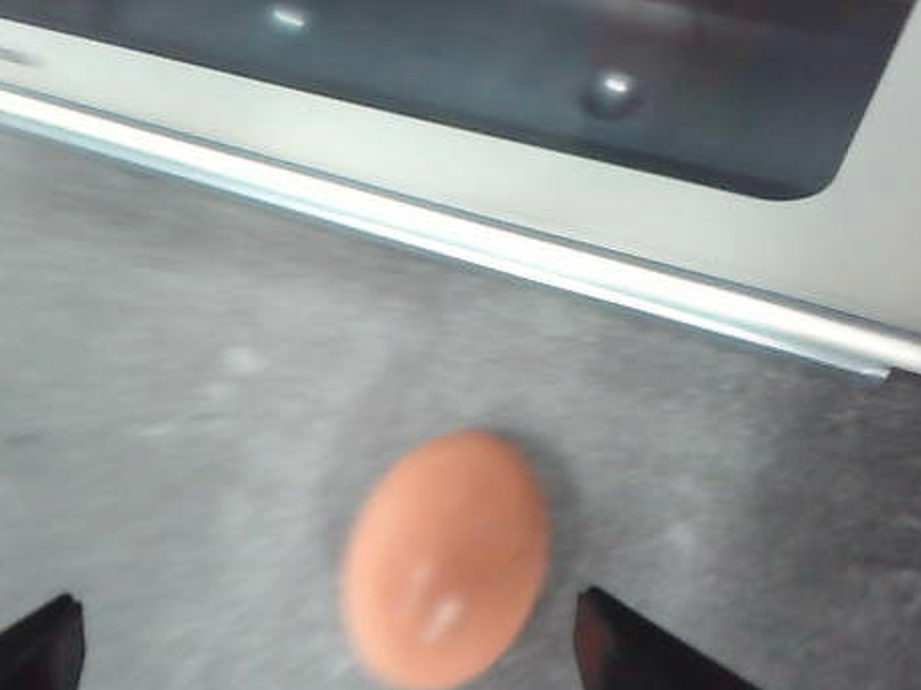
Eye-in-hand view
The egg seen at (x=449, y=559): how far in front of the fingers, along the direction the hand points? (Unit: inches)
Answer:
About 2.4 in
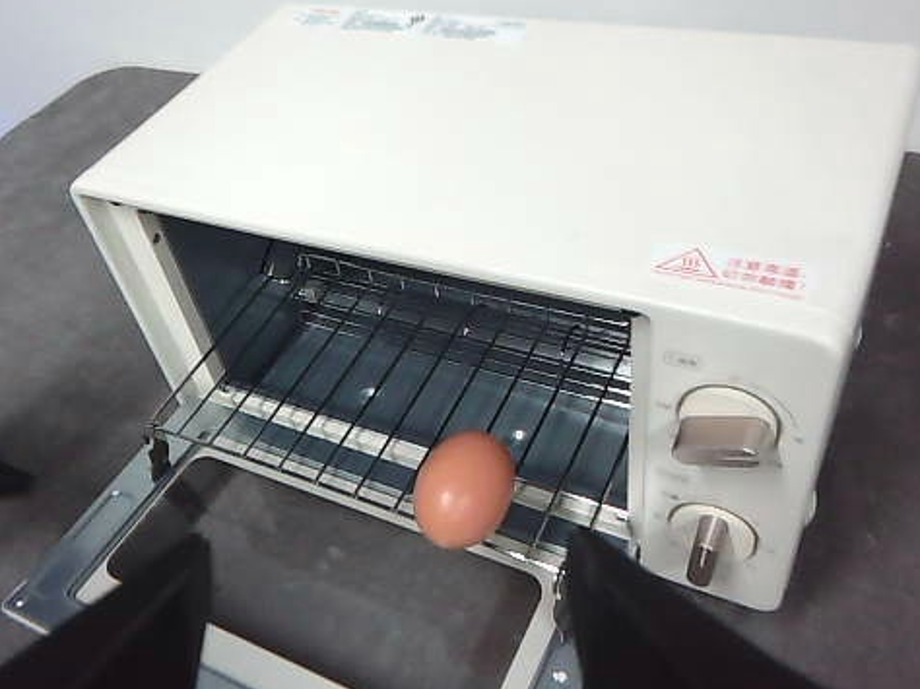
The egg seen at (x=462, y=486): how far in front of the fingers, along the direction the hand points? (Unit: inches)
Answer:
About 10.0 in
